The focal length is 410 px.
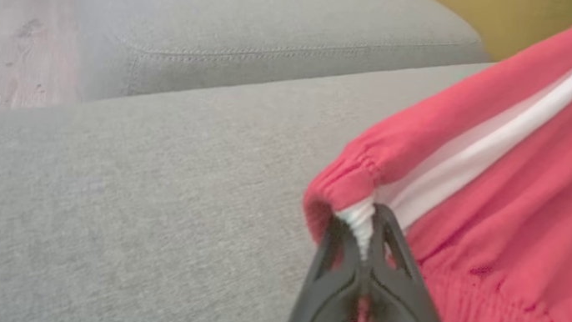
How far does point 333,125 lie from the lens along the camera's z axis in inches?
10.59

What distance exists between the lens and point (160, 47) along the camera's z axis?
466 mm

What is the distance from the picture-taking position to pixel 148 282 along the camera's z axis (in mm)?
163

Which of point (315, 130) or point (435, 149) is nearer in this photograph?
point (435, 149)

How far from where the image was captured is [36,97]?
100.3 cm

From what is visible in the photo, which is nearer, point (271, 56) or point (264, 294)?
point (264, 294)

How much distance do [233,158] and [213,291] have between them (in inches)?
3.52

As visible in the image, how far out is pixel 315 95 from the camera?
30.9 centimetres

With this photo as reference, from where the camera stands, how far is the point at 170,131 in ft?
0.846

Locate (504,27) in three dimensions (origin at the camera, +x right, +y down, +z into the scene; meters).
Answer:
(0.364, -0.227, 0.645)

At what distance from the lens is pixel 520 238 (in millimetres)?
122

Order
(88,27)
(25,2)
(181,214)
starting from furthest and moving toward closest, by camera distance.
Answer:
(25,2), (88,27), (181,214)

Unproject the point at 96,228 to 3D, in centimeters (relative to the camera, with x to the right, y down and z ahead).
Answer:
(-7.9, 2.9, 18.6)

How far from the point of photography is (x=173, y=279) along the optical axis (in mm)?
165

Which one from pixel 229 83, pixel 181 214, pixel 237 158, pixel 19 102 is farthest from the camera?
pixel 19 102

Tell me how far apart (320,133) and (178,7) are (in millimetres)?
331

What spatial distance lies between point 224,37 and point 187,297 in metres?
0.377

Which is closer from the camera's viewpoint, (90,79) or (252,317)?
(252,317)

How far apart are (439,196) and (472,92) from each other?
1.52 inches

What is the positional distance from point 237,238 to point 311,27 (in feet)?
1.303

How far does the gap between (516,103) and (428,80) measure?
8.81 inches

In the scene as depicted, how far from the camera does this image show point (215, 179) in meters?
0.215

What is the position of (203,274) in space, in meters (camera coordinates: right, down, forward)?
(-0.032, 0.045, 0.166)
